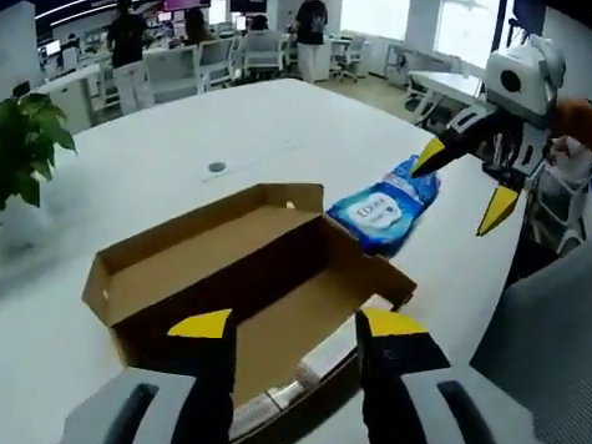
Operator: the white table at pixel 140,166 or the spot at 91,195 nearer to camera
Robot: The spot at 91,195.
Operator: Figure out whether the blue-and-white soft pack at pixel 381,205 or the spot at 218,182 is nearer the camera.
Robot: The blue-and-white soft pack at pixel 381,205.
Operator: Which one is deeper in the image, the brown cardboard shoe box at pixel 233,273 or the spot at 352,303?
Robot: The spot at 352,303.
